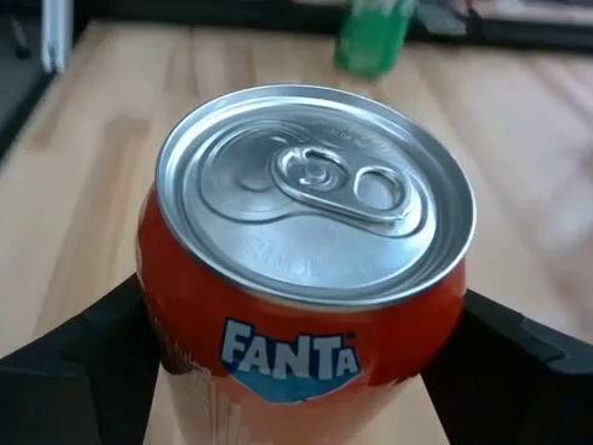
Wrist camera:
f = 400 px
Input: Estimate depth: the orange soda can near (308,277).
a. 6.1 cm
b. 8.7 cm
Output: a. 6.1 cm
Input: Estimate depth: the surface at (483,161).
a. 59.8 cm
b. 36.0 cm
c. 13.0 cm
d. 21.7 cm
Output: b. 36.0 cm
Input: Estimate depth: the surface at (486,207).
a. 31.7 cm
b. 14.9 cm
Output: a. 31.7 cm
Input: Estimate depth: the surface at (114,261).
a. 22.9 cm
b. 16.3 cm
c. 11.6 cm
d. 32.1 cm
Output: a. 22.9 cm
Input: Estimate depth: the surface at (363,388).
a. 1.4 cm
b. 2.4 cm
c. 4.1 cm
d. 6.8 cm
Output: d. 6.8 cm
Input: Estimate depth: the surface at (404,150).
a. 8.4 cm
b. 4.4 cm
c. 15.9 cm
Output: a. 8.4 cm
